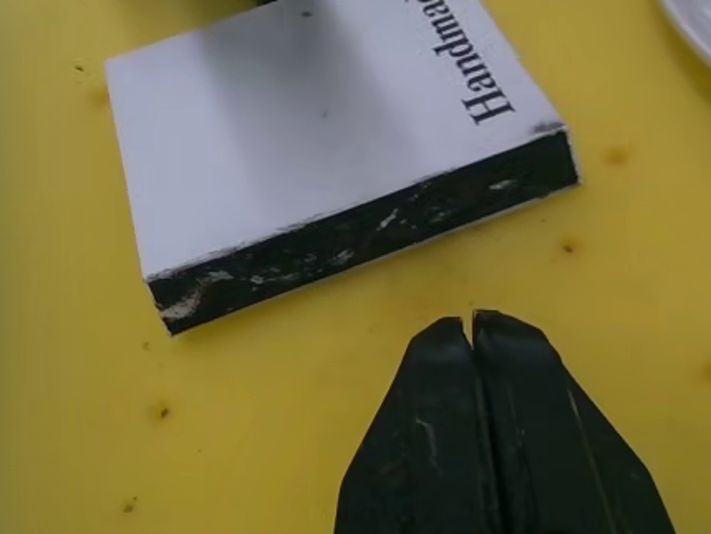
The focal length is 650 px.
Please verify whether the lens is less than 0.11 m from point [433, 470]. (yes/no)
yes
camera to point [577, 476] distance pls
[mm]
The camera is 62 mm from point [577, 476].
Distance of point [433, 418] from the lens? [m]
It's 0.069 m away.
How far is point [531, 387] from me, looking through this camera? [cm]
It's roughly 7.1 cm from the lens.
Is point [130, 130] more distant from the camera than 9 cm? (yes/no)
yes
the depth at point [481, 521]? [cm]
Roughly 6.0 cm from the viewpoint.
